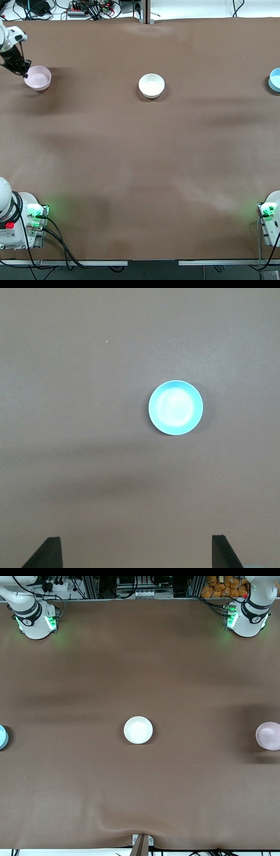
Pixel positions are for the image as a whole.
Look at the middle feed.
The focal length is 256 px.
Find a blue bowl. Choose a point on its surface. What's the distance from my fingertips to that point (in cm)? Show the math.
Where the fingertips would meet: pixel (136, 540), depth ≈ 16.4 cm
Blue bowl: pixel (175, 407), depth ≈ 59.1 cm
Ahead = object depth − fingertip depth = 59.1 − 16.4 = 42.7 cm
Right of the fingertips ≈ 6.1 cm
Down from the fingertips ≈ -15.1 cm
Total distance = √(ahead² + right² + down²) = √(42.7² + 6.1² + (-15.1)²) = 45.7 cm
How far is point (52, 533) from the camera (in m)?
0.67
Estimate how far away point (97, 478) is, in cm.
63.8
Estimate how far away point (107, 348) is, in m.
0.58
